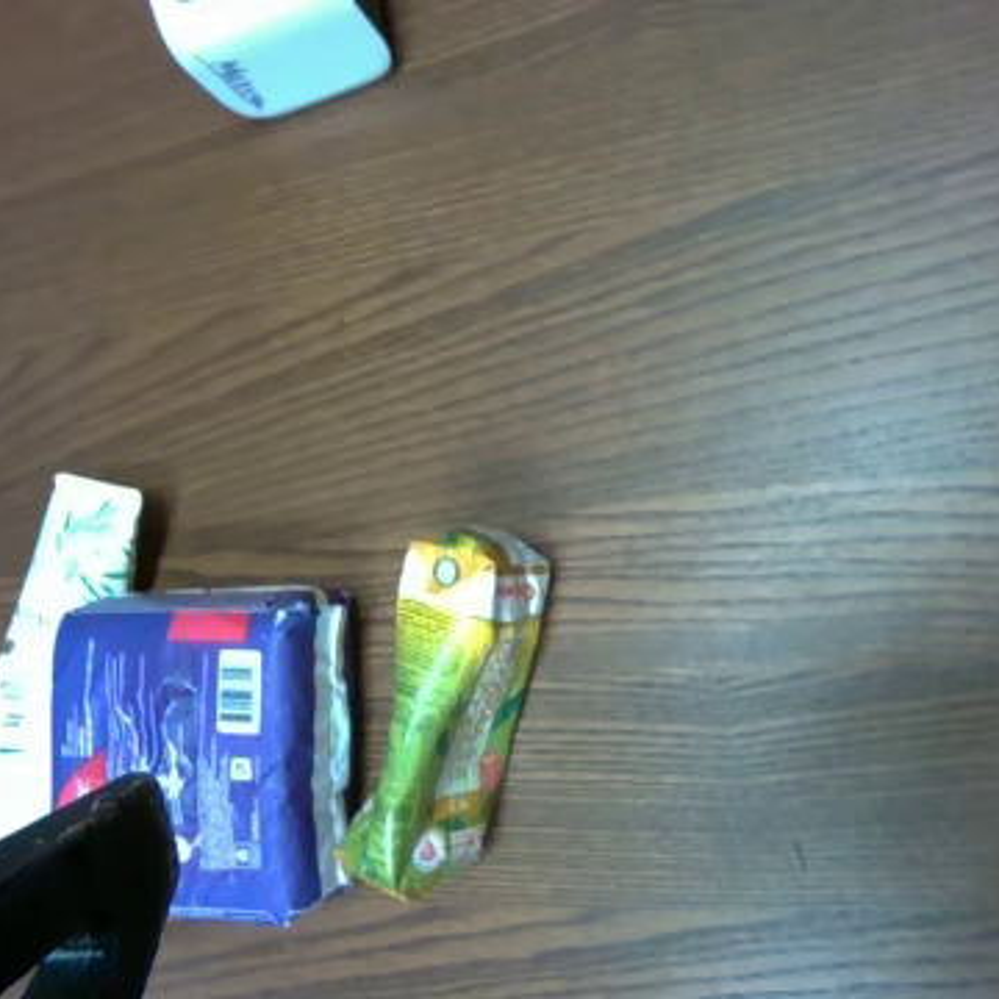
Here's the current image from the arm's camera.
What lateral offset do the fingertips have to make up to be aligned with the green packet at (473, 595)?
4.9 cm to the left
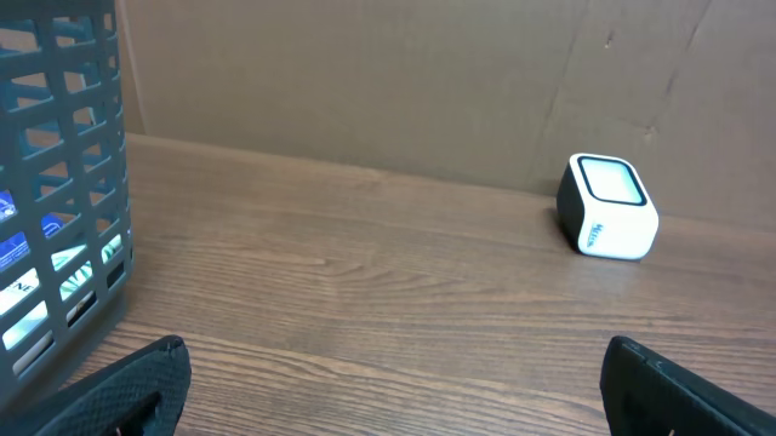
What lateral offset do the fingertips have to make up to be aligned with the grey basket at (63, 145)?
16.9 cm to the left
